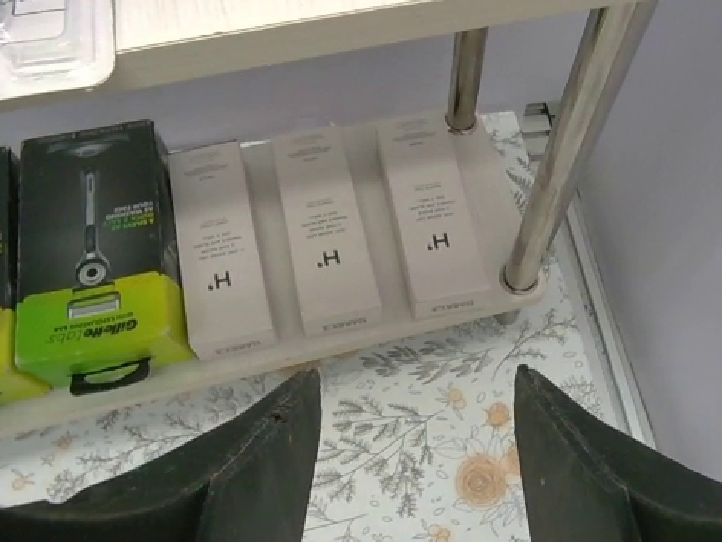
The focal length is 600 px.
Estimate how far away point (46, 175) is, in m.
0.432
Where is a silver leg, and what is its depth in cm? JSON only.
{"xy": [614, 31], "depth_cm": 24.7}
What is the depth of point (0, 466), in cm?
46.2
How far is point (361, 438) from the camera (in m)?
0.481
